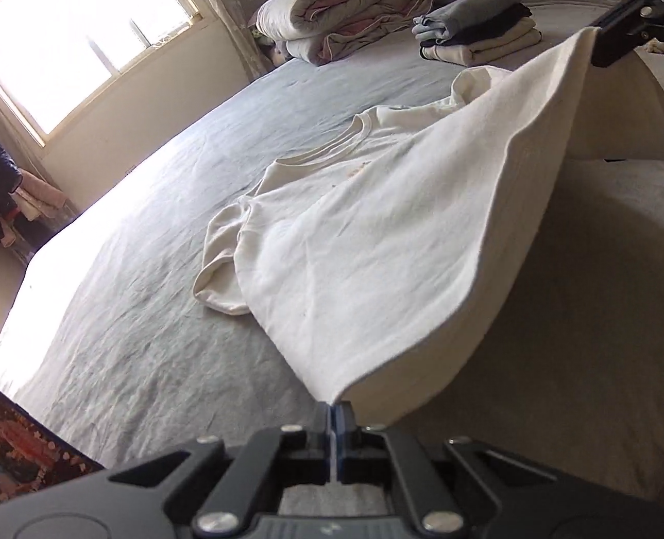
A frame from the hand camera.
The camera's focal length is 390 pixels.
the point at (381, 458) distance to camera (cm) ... 8.8
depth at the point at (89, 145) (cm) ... 213.9
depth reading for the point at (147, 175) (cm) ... 116.9
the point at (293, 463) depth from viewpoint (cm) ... 8.8
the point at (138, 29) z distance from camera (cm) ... 203.7
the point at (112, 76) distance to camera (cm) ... 206.0
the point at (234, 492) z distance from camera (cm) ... 6.1
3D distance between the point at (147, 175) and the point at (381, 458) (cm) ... 130.6
